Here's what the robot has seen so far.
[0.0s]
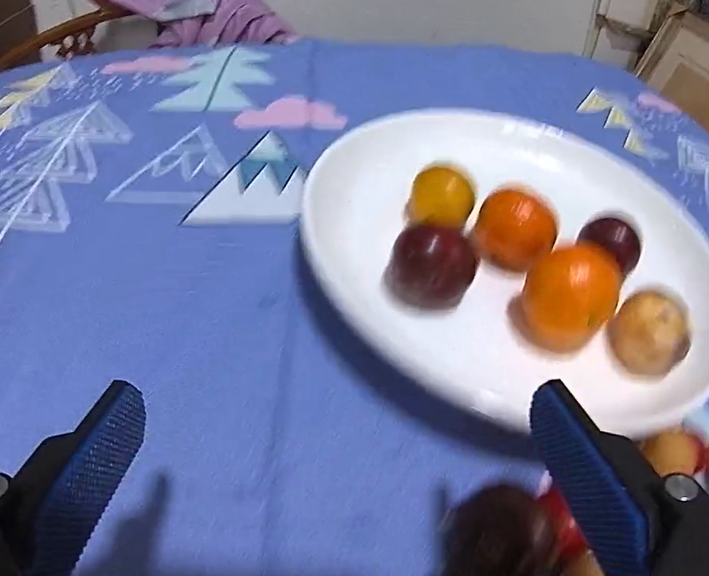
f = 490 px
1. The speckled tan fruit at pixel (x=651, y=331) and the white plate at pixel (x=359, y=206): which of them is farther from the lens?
white plate
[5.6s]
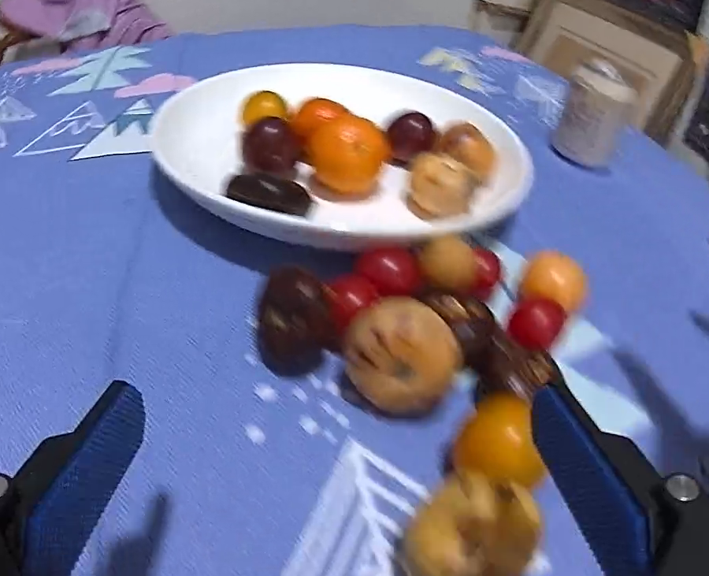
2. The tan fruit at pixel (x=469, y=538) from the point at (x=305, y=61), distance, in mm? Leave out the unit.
492
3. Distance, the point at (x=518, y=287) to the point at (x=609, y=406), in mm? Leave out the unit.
82
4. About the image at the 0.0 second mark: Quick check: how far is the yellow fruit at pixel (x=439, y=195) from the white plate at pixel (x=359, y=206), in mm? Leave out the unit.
48
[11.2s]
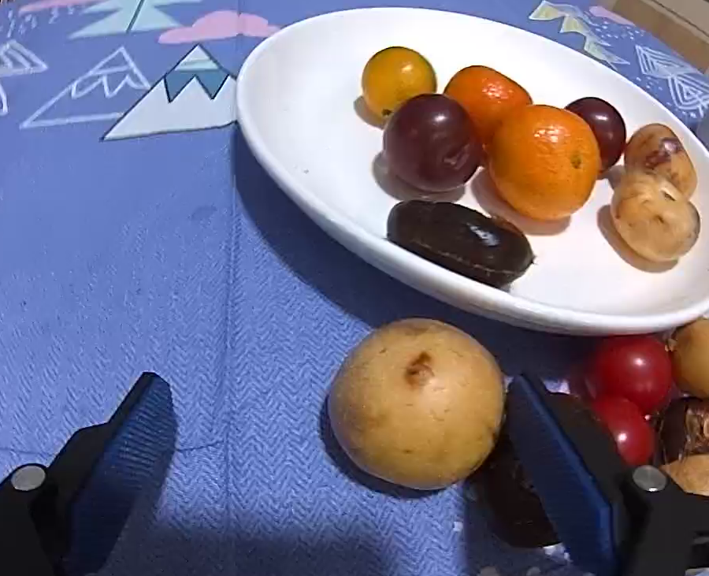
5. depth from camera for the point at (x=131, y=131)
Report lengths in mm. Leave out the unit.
216
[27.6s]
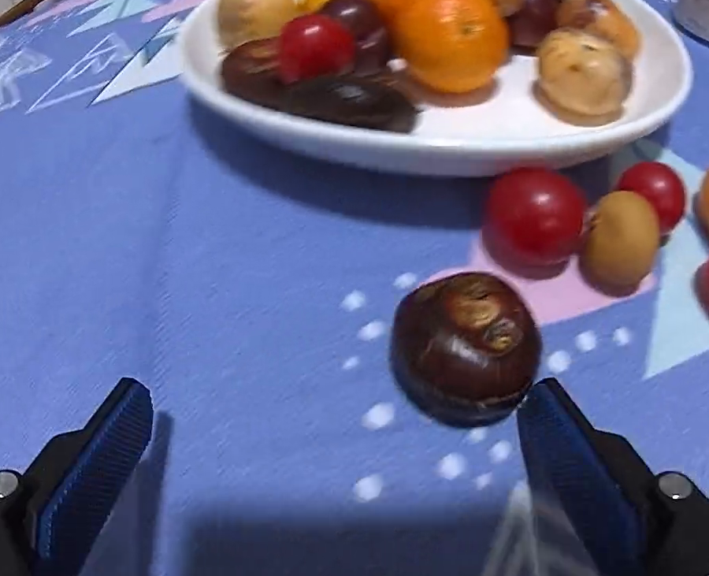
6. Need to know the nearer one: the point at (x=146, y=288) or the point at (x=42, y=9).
point at (x=146, y=288)
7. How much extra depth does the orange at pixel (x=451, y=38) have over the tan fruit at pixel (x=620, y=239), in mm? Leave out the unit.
36
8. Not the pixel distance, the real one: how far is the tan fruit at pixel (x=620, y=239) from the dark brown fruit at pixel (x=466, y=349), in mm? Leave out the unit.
63
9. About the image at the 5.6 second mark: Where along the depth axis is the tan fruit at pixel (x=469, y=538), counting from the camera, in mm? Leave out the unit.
125
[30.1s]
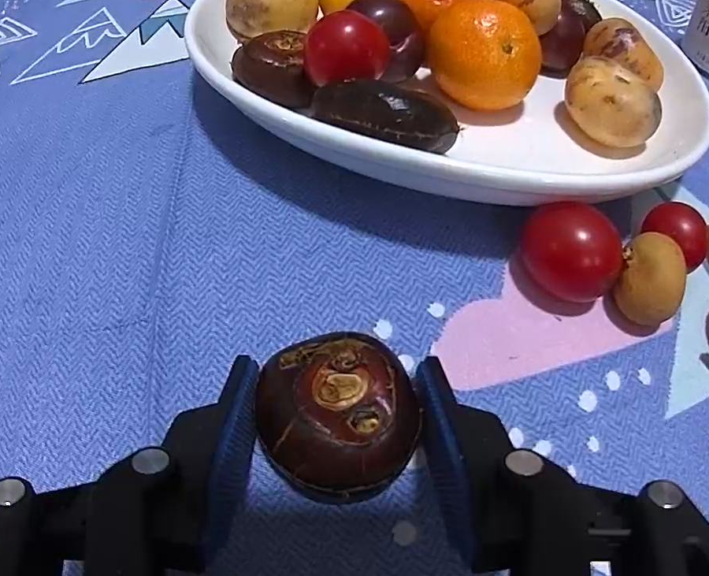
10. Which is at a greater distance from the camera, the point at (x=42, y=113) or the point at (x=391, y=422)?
point at (x=42, y=113)
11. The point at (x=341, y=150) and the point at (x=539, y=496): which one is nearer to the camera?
point at (x=539, y=496)
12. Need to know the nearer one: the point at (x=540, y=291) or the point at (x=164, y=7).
point at (x=540, y=291)
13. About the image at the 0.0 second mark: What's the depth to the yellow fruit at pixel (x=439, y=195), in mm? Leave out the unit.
252
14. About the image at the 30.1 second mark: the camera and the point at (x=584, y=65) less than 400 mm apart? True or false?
True
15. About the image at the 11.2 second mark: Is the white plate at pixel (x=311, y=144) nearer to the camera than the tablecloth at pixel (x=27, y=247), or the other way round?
tablecloth
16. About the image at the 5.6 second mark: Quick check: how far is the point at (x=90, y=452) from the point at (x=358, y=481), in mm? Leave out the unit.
113
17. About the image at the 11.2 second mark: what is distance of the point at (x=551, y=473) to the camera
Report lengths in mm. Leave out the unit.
88
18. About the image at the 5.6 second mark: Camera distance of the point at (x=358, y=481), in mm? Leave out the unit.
173
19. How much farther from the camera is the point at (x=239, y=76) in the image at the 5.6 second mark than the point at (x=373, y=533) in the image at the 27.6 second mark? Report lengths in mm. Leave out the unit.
259
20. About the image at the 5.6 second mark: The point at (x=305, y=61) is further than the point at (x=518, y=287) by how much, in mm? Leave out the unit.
235
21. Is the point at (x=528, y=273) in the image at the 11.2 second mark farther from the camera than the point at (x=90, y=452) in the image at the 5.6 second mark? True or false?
True
